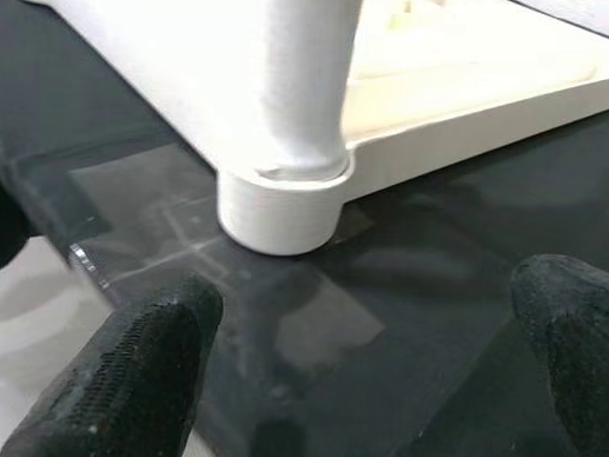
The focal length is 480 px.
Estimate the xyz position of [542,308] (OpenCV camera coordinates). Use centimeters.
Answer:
(4.5, 1.5, 8.6)

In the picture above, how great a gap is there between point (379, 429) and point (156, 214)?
12.8 cm

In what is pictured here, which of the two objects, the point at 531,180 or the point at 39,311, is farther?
the point at 39,311

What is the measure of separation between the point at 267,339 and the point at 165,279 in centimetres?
4.7

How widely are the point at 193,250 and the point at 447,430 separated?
0.117 meters

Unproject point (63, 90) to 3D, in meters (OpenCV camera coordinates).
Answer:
(-0.137, -0.079, 0.280)

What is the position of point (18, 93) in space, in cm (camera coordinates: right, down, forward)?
(-15.5, -7.4, 27.0)

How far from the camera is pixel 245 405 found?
15.0 centimetres

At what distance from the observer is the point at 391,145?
8.77 inches

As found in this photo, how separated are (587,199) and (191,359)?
28.1 cm

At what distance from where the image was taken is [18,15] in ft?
1.152

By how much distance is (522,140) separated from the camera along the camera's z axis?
331mm

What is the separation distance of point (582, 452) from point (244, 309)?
124 mm

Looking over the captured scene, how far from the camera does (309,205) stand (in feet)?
0.605

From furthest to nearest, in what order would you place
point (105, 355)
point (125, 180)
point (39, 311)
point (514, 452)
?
point (39, 311), point (125, 180), point (514, 452), point (105, 355)

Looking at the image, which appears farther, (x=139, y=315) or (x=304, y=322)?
(x=304, y=322)

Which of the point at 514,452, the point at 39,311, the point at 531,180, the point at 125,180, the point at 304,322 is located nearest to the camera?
the point at 514,452

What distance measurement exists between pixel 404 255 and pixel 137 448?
6.46 inches

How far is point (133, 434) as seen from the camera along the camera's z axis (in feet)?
0.216

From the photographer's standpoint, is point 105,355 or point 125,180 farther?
point 125,180

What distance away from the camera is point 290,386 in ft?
0.511

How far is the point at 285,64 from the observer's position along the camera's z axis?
157mm

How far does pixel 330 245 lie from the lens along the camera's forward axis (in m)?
0.211
